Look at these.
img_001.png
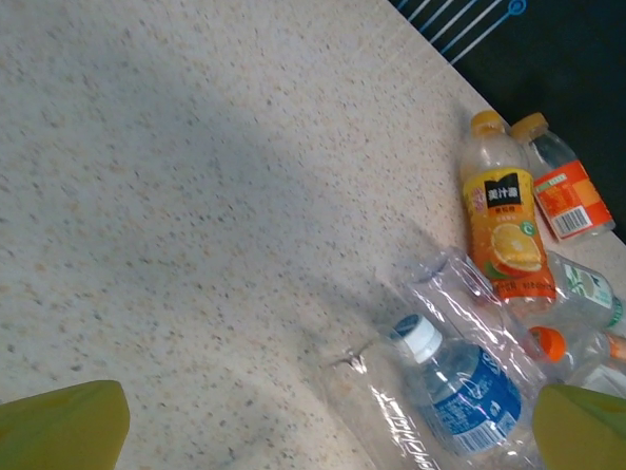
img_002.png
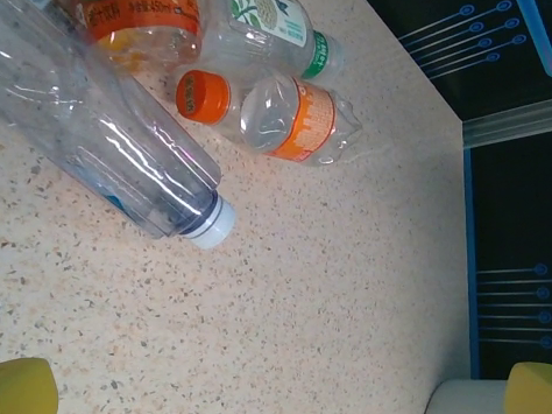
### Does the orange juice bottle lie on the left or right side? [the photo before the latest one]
right

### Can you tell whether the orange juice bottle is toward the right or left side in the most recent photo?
left

